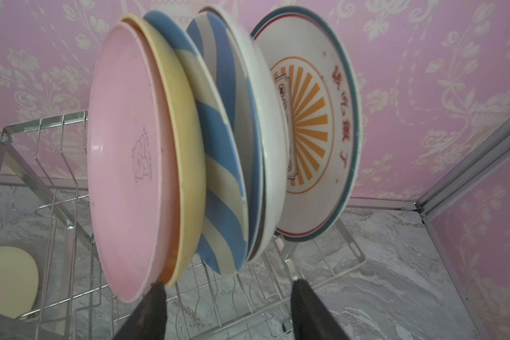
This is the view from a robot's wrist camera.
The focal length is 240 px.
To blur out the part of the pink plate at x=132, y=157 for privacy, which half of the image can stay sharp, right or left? right
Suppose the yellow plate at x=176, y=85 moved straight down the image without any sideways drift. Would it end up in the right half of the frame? no
